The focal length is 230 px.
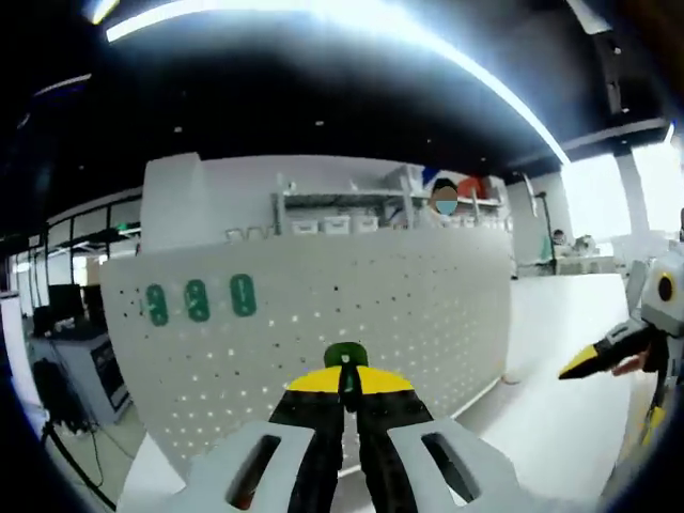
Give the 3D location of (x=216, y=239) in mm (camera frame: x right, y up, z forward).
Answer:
(-1491, 241, 2314)

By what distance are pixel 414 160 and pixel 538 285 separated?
2815mm

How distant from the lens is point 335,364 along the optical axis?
0.367 feet

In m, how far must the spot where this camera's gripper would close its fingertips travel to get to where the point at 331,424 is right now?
0.066

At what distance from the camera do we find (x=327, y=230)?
221.0 cm

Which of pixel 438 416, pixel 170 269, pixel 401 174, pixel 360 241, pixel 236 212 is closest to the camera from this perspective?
pixel 170 269

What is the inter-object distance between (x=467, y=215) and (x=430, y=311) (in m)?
3.909

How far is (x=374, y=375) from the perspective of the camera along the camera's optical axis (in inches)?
3.62

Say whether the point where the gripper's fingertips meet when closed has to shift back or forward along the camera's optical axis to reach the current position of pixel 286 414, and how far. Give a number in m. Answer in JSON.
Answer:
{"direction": "back", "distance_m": 0.062}

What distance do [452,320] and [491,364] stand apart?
20.9 cm

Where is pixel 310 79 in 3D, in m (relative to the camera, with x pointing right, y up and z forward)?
(-0.318, 1.641, 1.554)

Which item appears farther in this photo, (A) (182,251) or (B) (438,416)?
(B) (438,416)

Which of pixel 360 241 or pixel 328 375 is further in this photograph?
pixel 360 241

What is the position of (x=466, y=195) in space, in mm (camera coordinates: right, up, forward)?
(2395, 1302, 3907)

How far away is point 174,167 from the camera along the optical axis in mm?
1976

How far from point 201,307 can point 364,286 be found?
0.620 ft

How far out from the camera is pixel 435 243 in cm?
32.3

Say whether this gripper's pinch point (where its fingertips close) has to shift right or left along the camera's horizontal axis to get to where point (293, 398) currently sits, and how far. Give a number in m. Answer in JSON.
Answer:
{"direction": "left", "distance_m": 0.017}

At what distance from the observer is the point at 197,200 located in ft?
7.013

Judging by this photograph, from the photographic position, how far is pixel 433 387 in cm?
31.4

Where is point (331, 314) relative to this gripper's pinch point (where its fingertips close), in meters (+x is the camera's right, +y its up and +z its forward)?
(-0.013, -0.011, 0.130)

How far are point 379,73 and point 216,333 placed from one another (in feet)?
7.653

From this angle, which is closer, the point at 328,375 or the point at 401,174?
the point at 328,375

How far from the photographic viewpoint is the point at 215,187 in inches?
91.15

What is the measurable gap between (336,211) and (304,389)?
2865 millimetres

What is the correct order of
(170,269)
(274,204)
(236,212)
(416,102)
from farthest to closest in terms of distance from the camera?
(274,204)
(236,212)
(416,102)
(170,269)

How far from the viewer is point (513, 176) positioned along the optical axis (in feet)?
13.243
